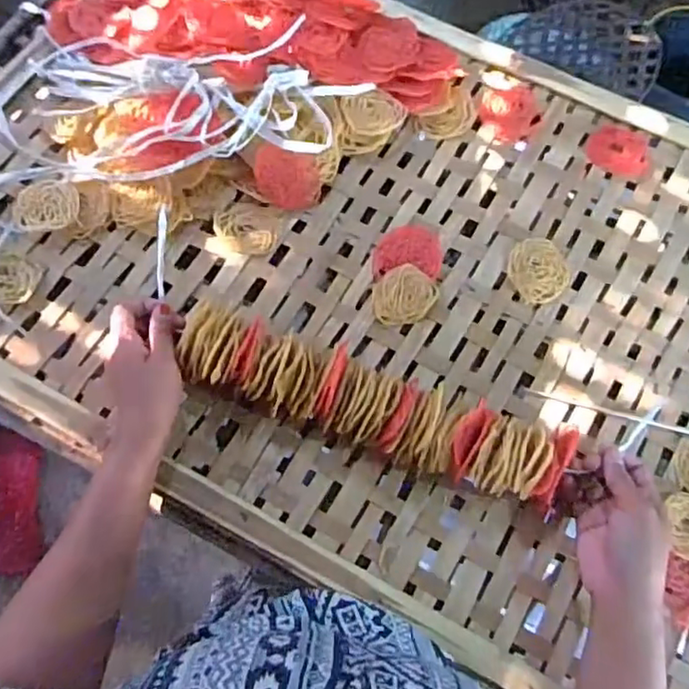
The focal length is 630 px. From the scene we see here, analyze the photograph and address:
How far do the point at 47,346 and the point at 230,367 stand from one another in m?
0.19

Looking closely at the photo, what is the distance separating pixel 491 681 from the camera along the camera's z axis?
497mm

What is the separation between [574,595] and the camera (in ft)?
1.74

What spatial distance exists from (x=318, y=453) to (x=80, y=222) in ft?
1.10

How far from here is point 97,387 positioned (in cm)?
59.1

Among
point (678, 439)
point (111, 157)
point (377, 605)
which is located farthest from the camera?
point (111, 157)

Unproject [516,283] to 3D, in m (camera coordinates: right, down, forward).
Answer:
(0.173, -0.061, 0.627)

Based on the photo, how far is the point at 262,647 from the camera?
0.39 metres

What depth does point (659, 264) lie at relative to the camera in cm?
63.8

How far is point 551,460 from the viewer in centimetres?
50.9

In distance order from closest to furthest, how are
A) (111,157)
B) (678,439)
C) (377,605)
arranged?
(377,605) → (678,439) → (111,157)

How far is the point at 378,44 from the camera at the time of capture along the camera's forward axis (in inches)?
27.38

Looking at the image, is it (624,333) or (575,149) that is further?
(575,149)

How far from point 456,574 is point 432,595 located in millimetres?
28

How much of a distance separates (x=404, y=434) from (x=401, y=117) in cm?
36.3

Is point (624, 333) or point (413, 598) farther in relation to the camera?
point (624, 333)

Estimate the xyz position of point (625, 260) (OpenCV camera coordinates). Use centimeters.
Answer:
(28.7, -8.6, 63.6)

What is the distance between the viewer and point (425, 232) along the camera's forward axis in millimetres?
656

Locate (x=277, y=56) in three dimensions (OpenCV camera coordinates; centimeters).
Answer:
(-7.0, -30.3, 66.9)

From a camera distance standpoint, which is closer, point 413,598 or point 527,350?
point 413,598

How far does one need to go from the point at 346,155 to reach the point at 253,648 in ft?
1.62

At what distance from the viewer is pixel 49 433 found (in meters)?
0.57

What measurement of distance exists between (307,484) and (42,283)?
0.33 metres
